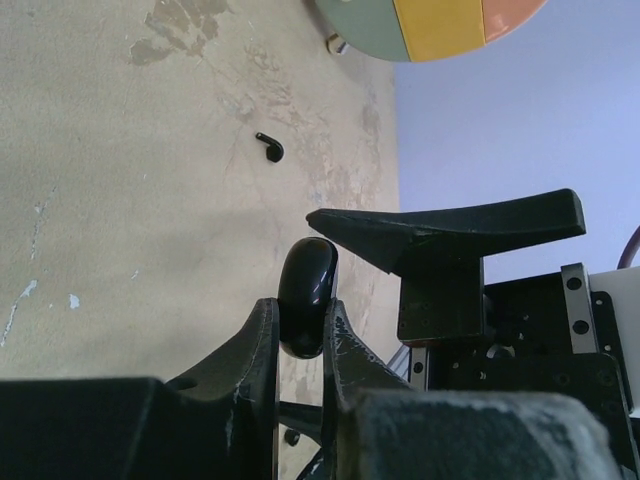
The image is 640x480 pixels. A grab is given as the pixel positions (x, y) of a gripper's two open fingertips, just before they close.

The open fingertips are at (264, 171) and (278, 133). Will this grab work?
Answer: Yes

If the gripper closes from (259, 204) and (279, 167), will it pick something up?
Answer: No

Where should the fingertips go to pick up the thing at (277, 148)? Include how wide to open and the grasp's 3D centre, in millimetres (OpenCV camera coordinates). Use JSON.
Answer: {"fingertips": [[257, 166], [280, 128]], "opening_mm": 56, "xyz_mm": [-50, -87, 349]}

